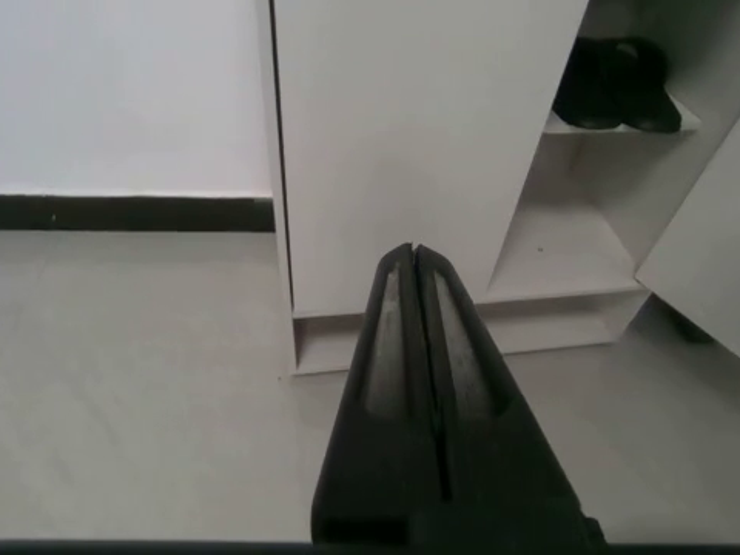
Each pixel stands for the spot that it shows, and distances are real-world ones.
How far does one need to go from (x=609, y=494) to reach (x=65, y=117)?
741 mm

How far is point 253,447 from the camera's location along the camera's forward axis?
0.525 m

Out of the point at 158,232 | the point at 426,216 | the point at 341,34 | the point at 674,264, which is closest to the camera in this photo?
the point at 341,34

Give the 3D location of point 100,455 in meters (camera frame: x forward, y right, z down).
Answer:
(0.511, -0.276, 0.182)

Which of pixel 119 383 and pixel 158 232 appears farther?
pixel 158 232

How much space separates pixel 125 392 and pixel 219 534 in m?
0.189

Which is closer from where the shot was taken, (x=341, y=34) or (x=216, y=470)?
(x=341, y=34)

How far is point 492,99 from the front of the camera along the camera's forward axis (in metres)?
0.361

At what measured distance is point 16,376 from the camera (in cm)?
55.9

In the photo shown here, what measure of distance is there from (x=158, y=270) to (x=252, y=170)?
0.180m

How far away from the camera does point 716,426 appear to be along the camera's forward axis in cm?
58.6

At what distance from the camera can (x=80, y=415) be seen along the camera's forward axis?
535mm

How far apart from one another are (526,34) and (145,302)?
0.521 meters

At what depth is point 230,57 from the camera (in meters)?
0.558

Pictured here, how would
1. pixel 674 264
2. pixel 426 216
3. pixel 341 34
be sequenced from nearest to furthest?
1. pixel 341 34
2. pixel 426 216
3. pixel 674 264

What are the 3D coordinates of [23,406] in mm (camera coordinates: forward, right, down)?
(537, -372, 138)

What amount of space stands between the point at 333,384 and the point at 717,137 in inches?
18.07

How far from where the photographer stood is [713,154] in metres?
0.463

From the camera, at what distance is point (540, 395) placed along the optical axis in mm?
594

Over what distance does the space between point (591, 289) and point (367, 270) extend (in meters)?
0.265

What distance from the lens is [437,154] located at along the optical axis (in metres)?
0.383

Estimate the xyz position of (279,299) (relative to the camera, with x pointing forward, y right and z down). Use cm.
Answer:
(64.3, -11.5, 2.8)

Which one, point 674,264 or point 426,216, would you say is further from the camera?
point 674,264
